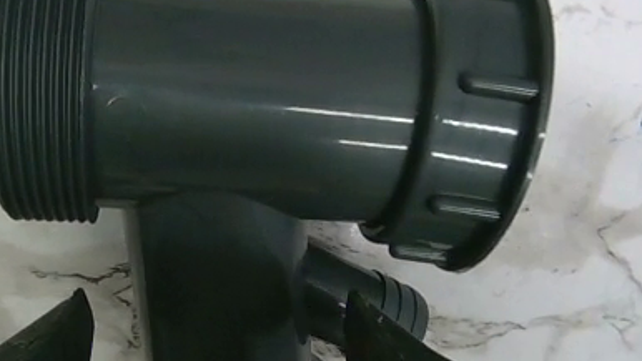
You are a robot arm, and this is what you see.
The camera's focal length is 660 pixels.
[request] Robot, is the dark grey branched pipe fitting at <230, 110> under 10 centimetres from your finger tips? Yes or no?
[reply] yes
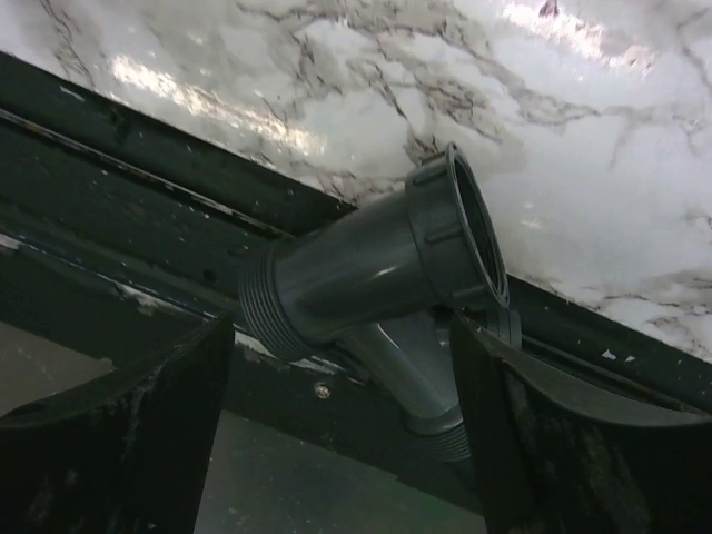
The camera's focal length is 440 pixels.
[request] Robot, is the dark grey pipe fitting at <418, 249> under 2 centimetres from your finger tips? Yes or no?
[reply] no
